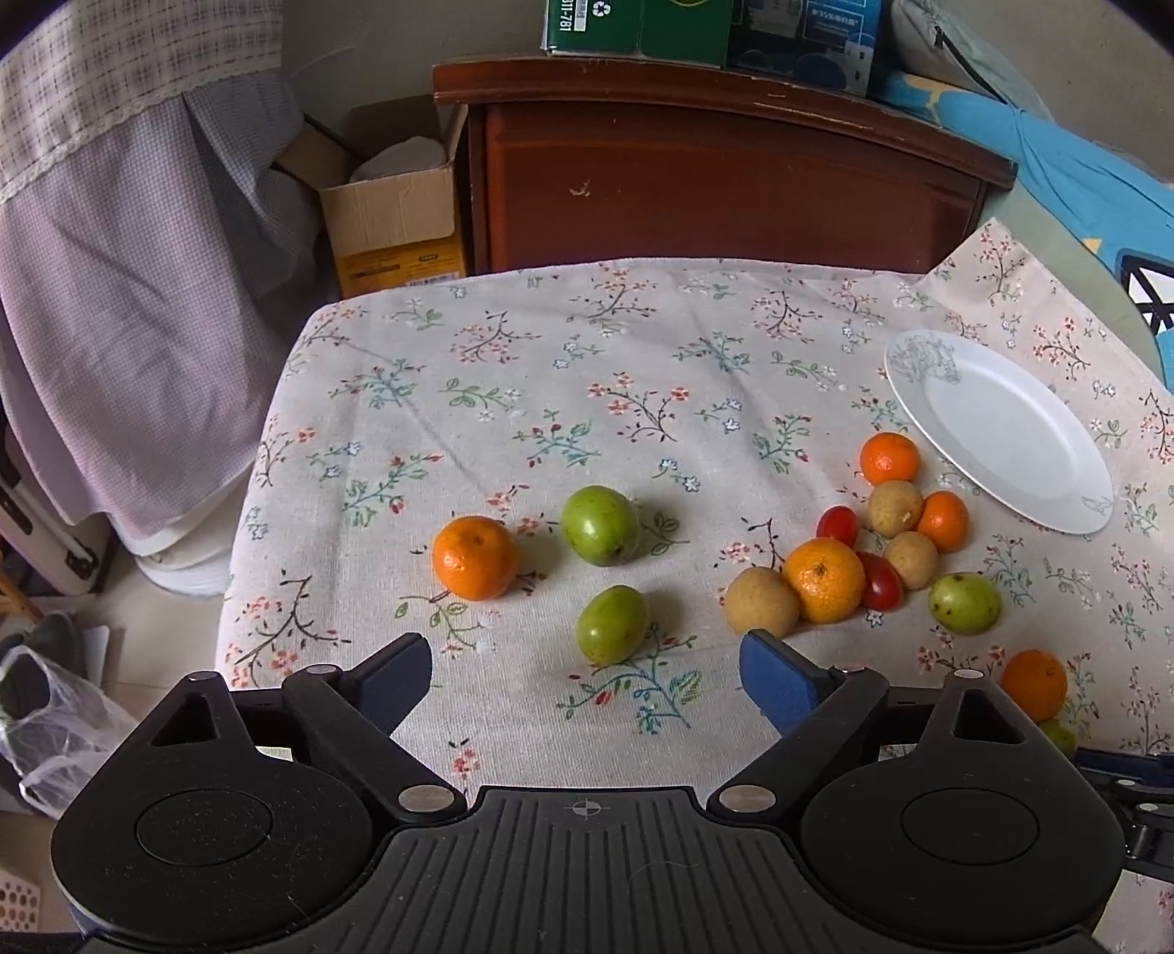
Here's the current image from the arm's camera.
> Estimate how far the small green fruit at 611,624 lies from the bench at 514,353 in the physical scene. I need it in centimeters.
approx. 19.7 cm
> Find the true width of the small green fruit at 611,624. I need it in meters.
approx. 0.029 m
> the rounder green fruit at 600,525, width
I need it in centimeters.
approx. 2.9 cm
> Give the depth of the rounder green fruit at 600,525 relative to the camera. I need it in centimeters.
approx. 21.0 cm
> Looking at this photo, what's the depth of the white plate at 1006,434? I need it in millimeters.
approx. 300 mm
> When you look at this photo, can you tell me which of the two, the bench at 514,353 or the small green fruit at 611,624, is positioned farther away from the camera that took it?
the bench
